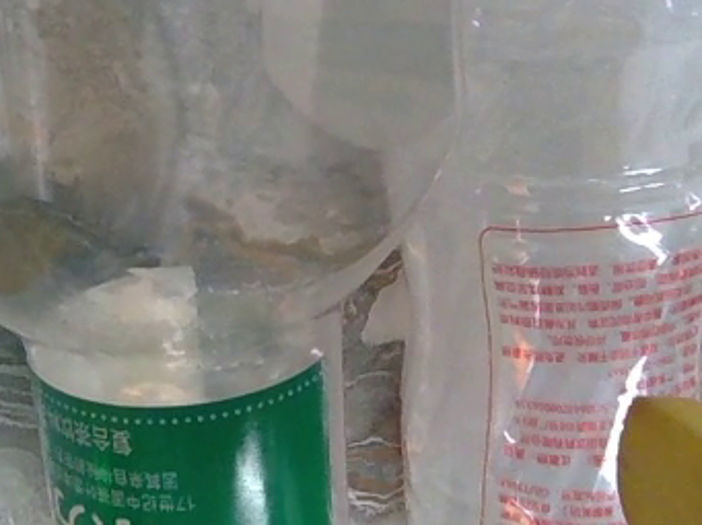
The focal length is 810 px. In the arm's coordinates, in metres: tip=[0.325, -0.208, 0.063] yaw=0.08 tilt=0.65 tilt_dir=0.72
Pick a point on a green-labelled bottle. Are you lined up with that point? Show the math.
Green-labelled bottle: pixel (176, 523)
Spot straight below the gripper: (250, 447)
Offset right in the picture ≈ -0.009 m
Offset up in the picture ≈ -0.008 m
Picture right, in the arm's axes = (cos(yaw), sin(yaw)) = (cos(0.08), sin(0.08)) = (0.997, 0.080)
Picture up, in the arm's axes = (-sin(yaw), cos(yaw)) = (-0.080, 0.997)
Move = offset right · picture right + offset up · picture up = -0.009 · (0.997, 0.080) + (-0.008) · (-0.080, 0.997) = (-0.008, -0.009) m
New position = tip + move = (0.325, -0.208) + (-0.008, -0.009) = (0.317, -0.217) m
Distance to move = √((-0.008)² + (-0.009)²) = 0.012 m
Lined up (within 0.02 m)? 0.012 < 0.02, so yes
